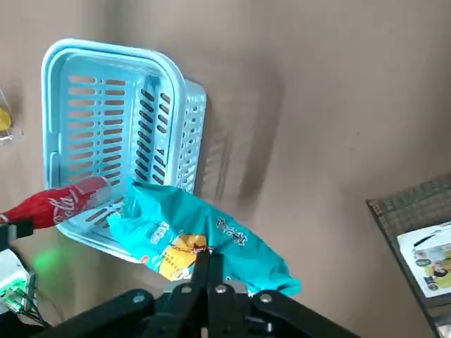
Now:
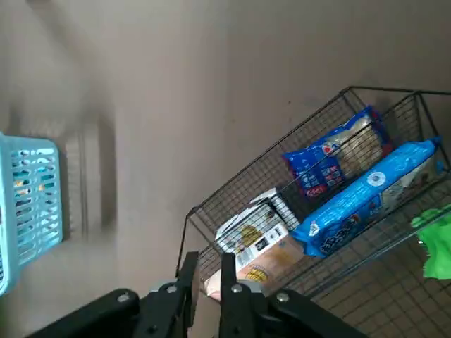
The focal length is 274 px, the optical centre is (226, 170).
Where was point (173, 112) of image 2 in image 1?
[376, 72]
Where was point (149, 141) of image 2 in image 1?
[330, 106]
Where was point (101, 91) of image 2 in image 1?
[279, 29]
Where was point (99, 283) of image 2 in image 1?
hidden
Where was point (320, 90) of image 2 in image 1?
out of view
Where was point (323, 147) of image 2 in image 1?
out of view
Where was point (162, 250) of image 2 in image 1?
[308, 240]
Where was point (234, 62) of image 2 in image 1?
out of view
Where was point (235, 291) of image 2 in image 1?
on the gripper
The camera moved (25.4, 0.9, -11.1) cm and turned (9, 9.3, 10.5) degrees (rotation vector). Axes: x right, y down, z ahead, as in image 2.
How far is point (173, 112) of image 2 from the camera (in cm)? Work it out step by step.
Match in image 1: (376, 72)
Lens distortion: small
Corrected for the turn = (376, 72) rotated by (-9, -9.3, -10.5) degrees = (303, 104)
Shift in x = 303 - 173 = 130 px
Pixels from centre = 303 - 226 = 77 px
Depth = (focal length · move right - pixels from centre · move ahead) / shift = (274 · 25.4 - 77 · (-11.1)) / 130 = (6959.6 - (-854.7)) / 130 = 7814.3 / 130 = 60.1 cm
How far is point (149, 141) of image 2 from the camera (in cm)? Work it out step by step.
Match in image 1: (330, 106)
Lens distortion: small
Corrected for the turn = (330, 106) rotated by (-9, -9.3, -10.5) degrees = (271, 139)
Shift in x = 271 - 149 = 122 px
Pixels from centre = 271 - 226 = 45 px
Depth = (focal length · move right - pixels from centre · move ahead) / shift = (274 · 25.4 - 45 · (-11.1)) / 122 = (6959.6 - (-499.5)) / 122 = 7459.1 / 122 = 61.1 cm
